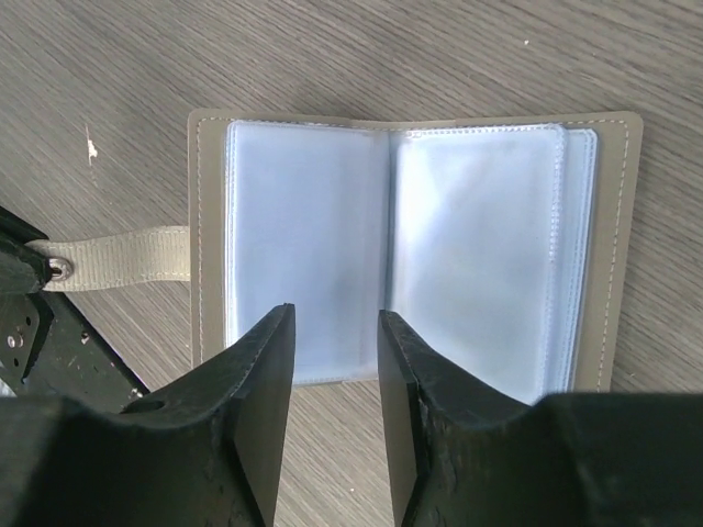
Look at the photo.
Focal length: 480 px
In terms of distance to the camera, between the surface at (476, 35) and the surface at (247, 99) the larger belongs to the surface at (247, 99).
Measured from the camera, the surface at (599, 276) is 16.0 centimeters away.
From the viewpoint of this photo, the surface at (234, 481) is 7.2 centimeters away.
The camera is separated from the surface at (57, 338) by 31.6 centimeters.
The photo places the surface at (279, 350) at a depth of 12.1 centimeters.
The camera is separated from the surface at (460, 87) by 17.3 centimeters.
